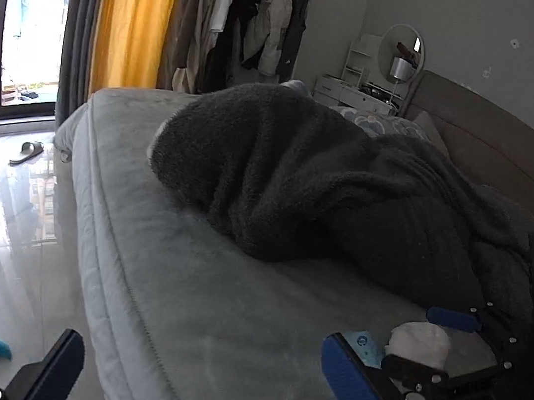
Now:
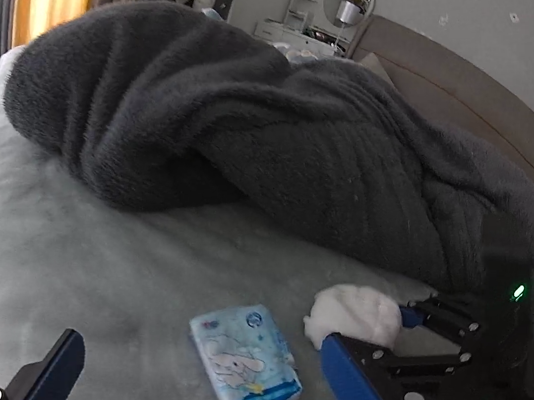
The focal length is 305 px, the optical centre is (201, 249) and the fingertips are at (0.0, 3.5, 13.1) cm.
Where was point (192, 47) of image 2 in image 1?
[314, 134]
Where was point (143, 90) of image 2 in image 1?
[289, 170]
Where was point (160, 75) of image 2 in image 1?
[299, 158]
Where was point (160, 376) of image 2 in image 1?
[308, 376]
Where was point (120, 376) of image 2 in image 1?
[280, 374]
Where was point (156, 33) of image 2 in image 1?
[289, 119]
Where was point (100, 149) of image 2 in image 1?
[256, 212]
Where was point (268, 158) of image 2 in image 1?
[370, 228]
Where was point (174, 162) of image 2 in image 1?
[301, 225]
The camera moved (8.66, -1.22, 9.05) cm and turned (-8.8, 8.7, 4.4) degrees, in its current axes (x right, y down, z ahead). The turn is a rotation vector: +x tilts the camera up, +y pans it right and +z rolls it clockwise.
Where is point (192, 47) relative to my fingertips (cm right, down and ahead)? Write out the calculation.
Match in image 1: (314, 134)
Lens distortion: too large to triangulate
Estimated depth ≈ 24.5 cm
Right of the camera ≈ -0.9 cm
Down from the camera ≈ -19.3 cm
From the fingertips = (right, down, depth) - fingertips = (-0.9, -19.3, 24.5) - (0.0, 3.5, 13.1) = (-0.9, -22.8, 11.4) cm
Between the fingers? no
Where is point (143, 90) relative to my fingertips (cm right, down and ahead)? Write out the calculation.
Match in image 1: (289, 170)
Lens distortion: too large to triangulate
Estimated depth ≈ 21.4 cm
Right of the camera ≈ -4.6 cm
Down from the camera ≈ -12.5 cm
From the fingertips = (right, down, depth) - fingertips = (-4.6, -12.5, 21.4) - (0.0, 3.5, 13.1) = (-4.6, -16.0, 8.3) cm
Between the fingers? no
